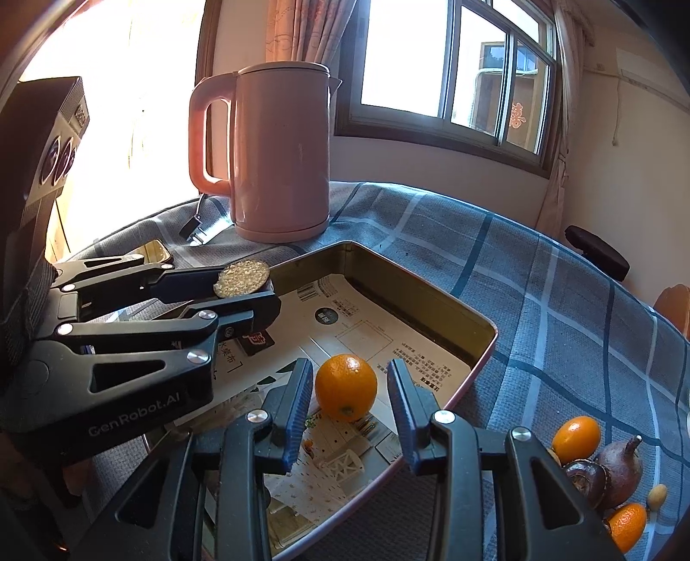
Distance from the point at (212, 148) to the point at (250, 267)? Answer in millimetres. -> 930 mm
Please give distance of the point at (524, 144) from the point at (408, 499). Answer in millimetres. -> 2251 mm
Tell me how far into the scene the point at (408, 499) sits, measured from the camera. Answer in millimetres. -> 108 mm
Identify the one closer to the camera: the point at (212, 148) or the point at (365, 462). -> the point at (365, 462)
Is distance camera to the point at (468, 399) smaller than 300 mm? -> yes
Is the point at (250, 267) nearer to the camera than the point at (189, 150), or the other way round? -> the point at (250, 267)
